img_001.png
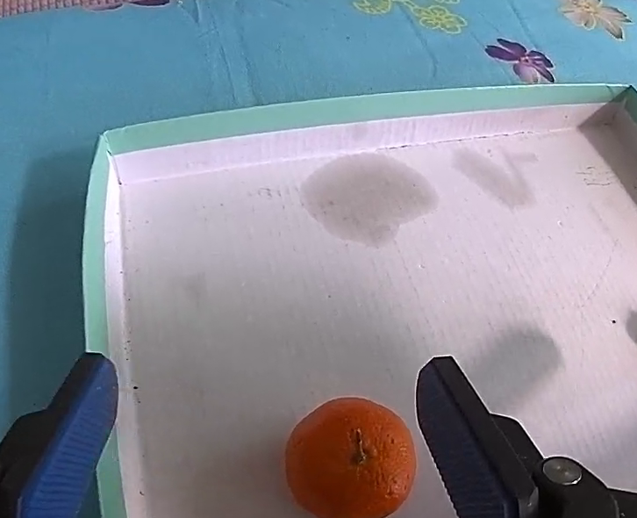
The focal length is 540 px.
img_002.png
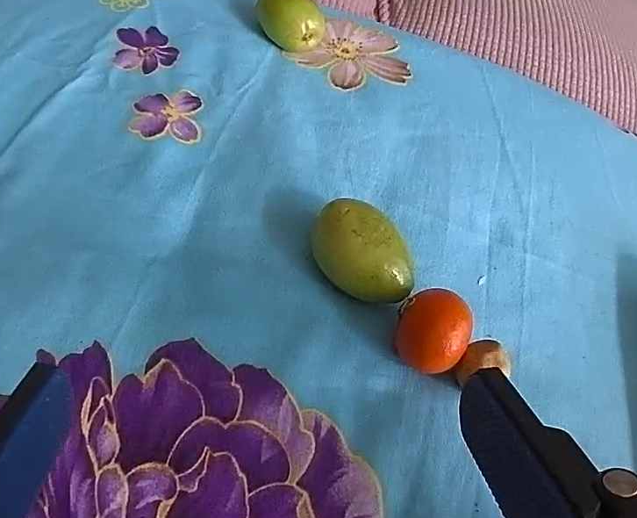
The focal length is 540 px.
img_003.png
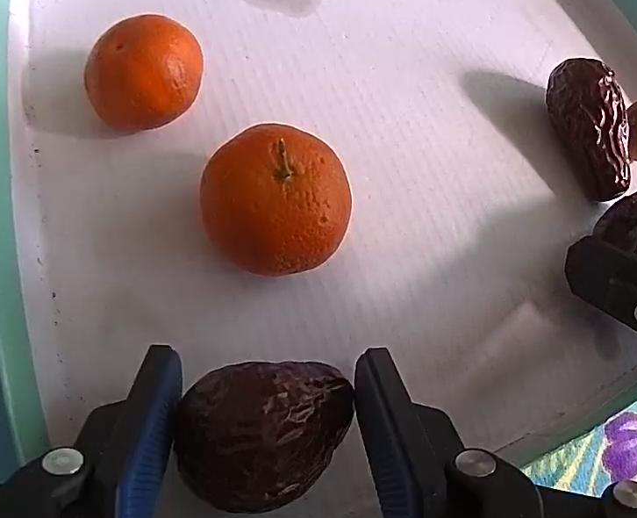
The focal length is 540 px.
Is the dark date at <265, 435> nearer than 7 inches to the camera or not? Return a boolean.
true

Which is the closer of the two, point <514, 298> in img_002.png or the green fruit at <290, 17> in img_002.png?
point <514, 298> in img_002.png

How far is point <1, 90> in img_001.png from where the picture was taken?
10.2 inches

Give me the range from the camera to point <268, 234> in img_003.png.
5.0 inches

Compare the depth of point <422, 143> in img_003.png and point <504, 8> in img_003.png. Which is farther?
point <504, 8> in img_003.png

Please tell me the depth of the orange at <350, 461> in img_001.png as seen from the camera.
5.6 inches

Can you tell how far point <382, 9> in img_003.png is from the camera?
8.2 inches

